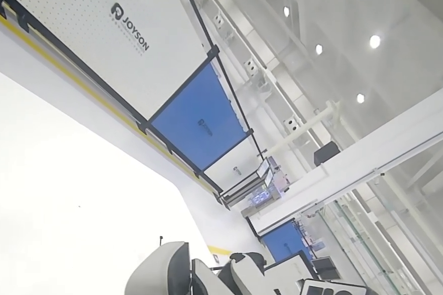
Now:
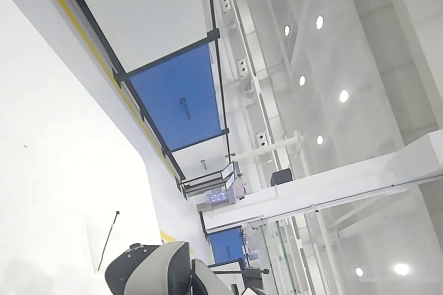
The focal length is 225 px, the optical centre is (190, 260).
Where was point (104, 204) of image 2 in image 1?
[148, 234]
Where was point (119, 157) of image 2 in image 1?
[154, 190]
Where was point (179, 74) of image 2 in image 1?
[191, 100]
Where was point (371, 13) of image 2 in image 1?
out of view
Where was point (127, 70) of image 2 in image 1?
[147, 118]
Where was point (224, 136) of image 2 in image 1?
[250, 137]
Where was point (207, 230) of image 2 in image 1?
[258, 232]
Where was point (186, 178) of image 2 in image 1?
[224, 190]
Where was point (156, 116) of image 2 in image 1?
[182, 145]
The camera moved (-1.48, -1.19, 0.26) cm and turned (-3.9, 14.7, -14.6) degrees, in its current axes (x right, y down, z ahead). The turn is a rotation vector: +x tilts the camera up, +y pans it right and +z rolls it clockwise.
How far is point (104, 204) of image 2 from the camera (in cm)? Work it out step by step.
In image 1: (148, 234)
Lens distortion: small
Without the rotation = (148, 234) rotated by (3.9, -14.7, 14.6) degrees = (95, 197)
Parallax in x = 95 − 104 = -9 px, too small to triangulate
Depth ≈ 42.0 cm
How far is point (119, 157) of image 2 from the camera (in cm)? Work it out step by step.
In image 1: (154, 190)
Lens distortion: small
Without the rotation = (154, 190) rotated by (3.9, -14.7, 14.6) degrees = (113, 152)
Parallax in x = 113 − 119 = -6 px, too small to triangulate
Depth ≈ 52.5 cm
